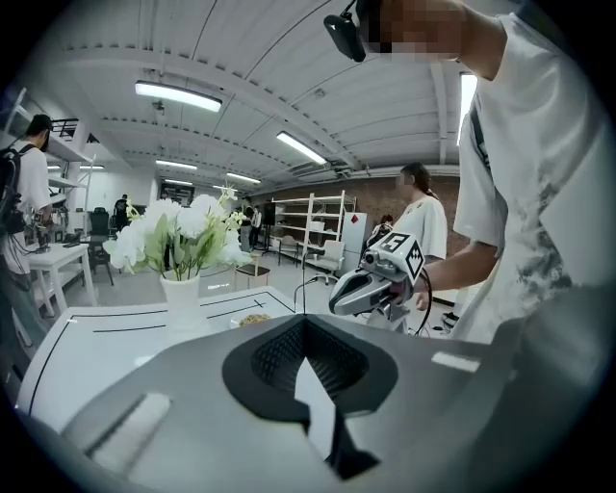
Q1. how far away is pixel (199,127) from the camera in this shot
In m, please. Roughly is fine. Reply in plain English.
A1. I'd say 2.2 meters.

Q2. how far away is pixel (319,202) from the camera in this shot
In m, please. Roughly is fine. Reply in plain English.
A2. I'd say 4.3 meters.

Q3. how far away is pixel (219,276) from the camera in this shot
In m, please. Roughly is fine. Reply in plain English.
A3. I'd say 2.5 meters.

Q4. how far away is pixel (389,194) from the camera in this shot
In m, please. Roughly is fine. Reply in plain English.
A4. I'd say 3.1 meters.

Q5. how far away is pixel (272,132) from the camera in this shot
In m, please. Roughly is fine. Reply in plain English.
A5. I'd say 2.6 meters.

